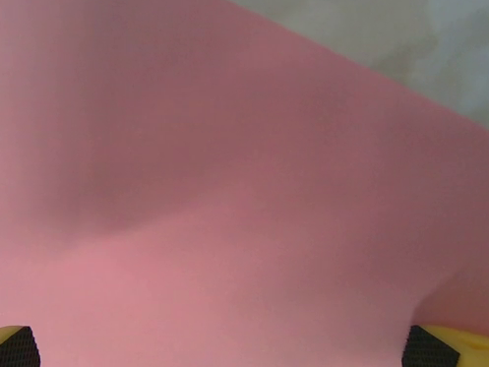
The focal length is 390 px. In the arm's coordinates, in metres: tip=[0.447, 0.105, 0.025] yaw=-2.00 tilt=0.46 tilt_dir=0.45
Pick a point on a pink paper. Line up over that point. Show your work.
Pink paper: pixel (218, 215)
Where the gripper would land: (241, 317)
Offset right in the picture ~ -0.006 m
Offset up in the picture ~ 0.028 m
Picture right, in the arm's axes = (cos(yaw), sin(yaw)) = (cos(-2.00), sin(-2.00)) = (-0.416, -0.909)
Picture up, in the arm's axes = (-sin(yaw), cos(yaw)) = (0.909, -0.416)
Move = offset right * picture right + offset up * picture up = -0.006 * (-0.416, -0.909) + 0.028 * (0.909, -0.416) = (0.028, -0.006) m
New position = tip + move = (0.447, 0.105) + (0.028, -0.006) = (0.475, 0.099) m
Distance to move = sqrt(0.028**2 + (-0.006)**2) = 0.029 m
Already lined up (within 0.02 m)? 0.029 >= 0.02, so no
